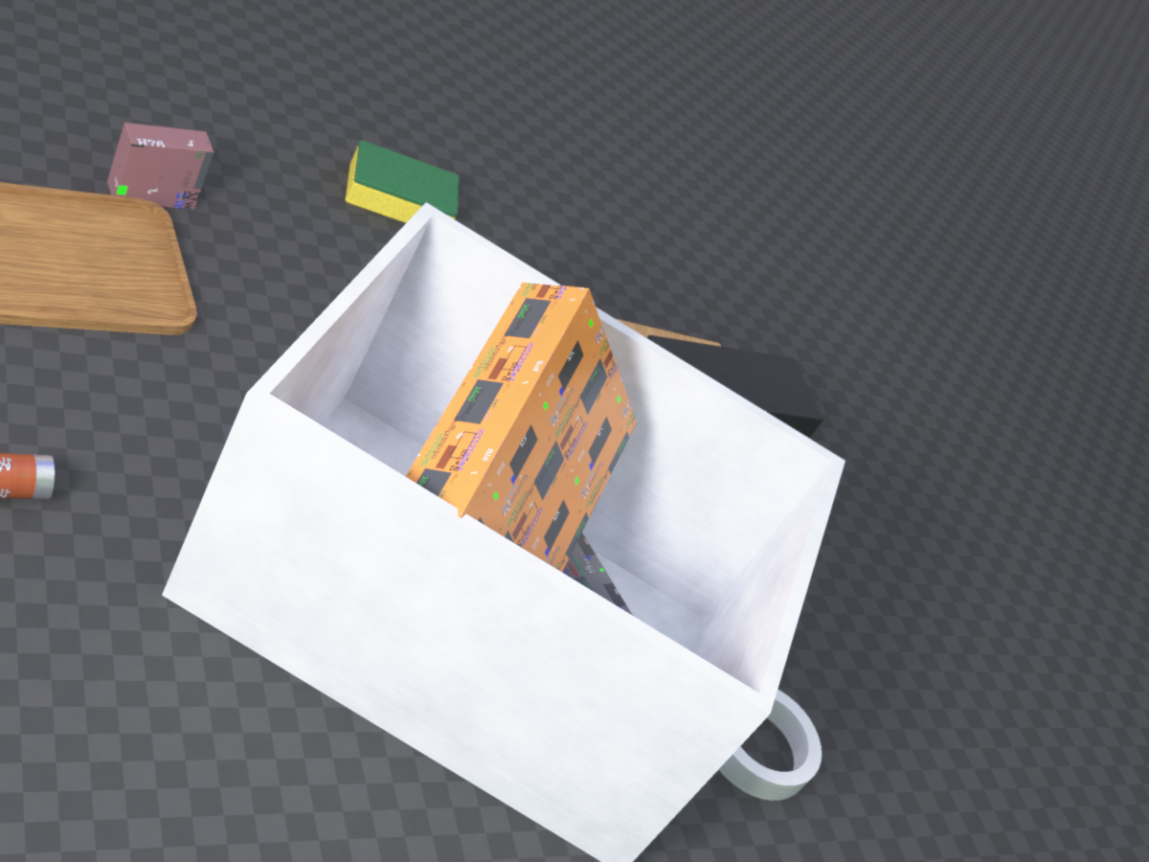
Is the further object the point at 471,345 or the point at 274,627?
the point at 471,345

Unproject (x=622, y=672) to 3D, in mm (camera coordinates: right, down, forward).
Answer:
(32, 162, 982)

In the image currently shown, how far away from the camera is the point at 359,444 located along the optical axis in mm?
1281

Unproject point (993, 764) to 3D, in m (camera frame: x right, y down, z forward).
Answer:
(0.389, 0.310, 1.361)

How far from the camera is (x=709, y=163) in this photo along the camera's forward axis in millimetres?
1927

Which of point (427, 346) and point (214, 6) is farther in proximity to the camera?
point (214, 6)

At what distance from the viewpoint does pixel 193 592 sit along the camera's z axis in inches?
42.30

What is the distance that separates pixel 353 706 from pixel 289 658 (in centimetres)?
5.9

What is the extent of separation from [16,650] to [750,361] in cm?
79.9

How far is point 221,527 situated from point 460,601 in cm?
18.0

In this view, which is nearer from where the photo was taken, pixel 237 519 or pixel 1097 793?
pixel 237 519

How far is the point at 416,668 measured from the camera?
1043 millimetres

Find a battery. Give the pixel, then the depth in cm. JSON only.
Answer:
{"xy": [26, 476], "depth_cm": 107.0}

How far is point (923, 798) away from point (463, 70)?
1029 mm

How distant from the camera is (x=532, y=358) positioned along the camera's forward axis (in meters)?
1.041

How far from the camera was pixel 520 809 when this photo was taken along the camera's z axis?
109.2cm

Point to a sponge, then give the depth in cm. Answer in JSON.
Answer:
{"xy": [398, 184], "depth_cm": 152.4}

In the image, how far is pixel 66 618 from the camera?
1039 millimetres

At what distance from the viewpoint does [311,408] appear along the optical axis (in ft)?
3.832
